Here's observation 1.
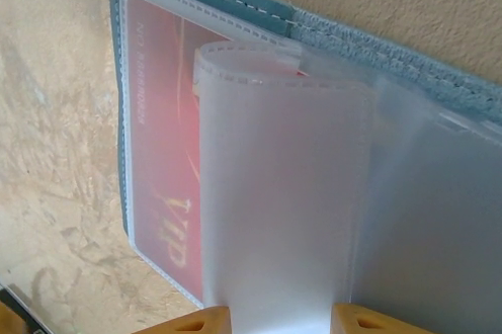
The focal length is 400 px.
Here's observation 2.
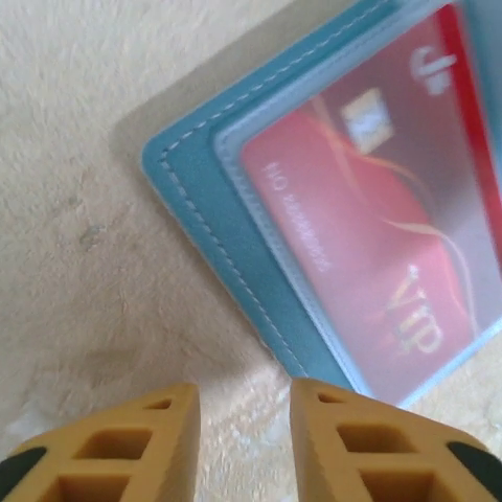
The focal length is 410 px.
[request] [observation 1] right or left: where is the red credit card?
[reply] left
